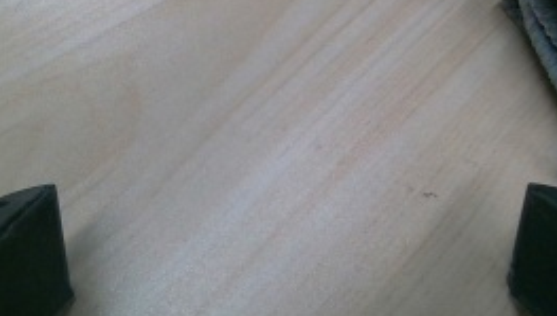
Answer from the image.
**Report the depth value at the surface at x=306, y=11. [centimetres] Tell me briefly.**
Close to 13.6 centimeters.

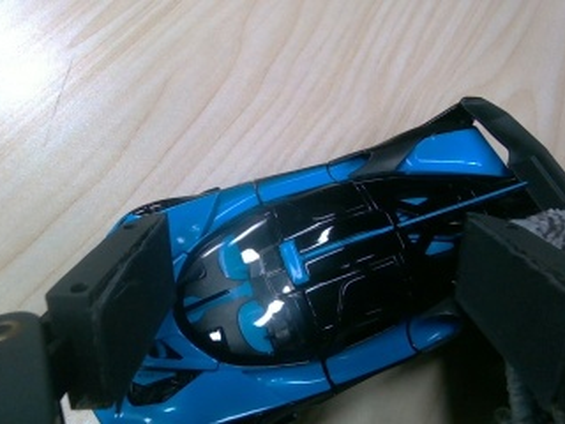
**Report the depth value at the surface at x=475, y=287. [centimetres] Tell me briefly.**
Close to 8.1 centimeters.

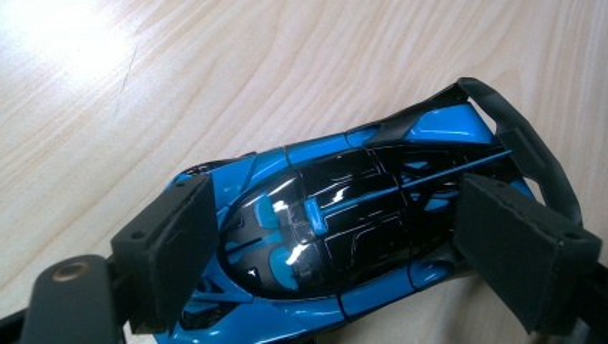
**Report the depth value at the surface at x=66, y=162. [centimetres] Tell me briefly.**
Close to 13.3 centimeters.

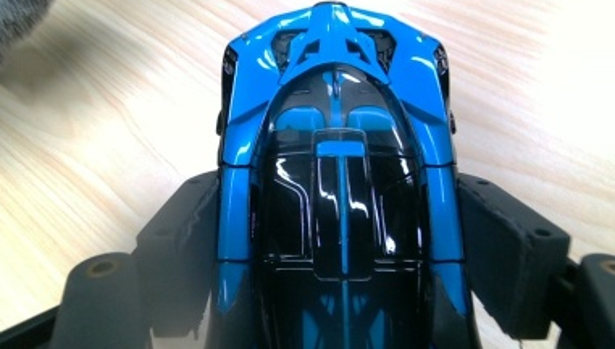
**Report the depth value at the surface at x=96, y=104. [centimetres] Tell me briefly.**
Close to 20.5 centimeters.

